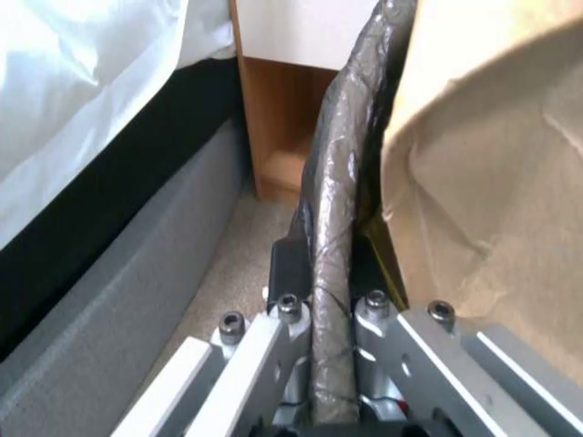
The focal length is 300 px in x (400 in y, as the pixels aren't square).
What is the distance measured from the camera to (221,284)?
1.981ft

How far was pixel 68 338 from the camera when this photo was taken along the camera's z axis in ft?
1.210

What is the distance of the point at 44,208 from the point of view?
32.5cm

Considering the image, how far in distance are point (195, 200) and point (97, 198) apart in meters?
0.184

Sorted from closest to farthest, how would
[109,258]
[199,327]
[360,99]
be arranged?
1. [360,99]
2. [109,258]
3. [199,327]

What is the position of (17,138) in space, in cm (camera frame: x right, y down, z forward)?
(-25.2, -5.7, 27.4)

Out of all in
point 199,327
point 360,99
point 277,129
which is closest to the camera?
point 360,99

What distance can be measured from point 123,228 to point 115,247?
0.97 inches

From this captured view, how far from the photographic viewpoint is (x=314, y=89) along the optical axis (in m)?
0.840

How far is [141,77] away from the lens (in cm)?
34.6

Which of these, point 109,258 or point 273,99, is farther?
point 273,99

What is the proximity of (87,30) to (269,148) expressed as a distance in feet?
1.458

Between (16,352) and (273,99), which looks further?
(273,99)

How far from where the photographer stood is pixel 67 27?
27.9 centimetres

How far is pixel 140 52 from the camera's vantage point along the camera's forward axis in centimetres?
33.6

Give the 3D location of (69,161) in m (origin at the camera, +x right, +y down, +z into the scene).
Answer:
(-0.235, -0.048, 0.316)

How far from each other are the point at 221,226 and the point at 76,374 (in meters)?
0.332

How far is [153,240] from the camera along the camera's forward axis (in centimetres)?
46.3

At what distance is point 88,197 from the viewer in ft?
1.214

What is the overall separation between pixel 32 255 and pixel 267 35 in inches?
16.05

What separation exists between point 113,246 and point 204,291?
0.203 m

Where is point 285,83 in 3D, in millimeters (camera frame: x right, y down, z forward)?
(-8, -241, 695)

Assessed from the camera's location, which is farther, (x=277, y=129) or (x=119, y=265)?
(x=277, y=129)
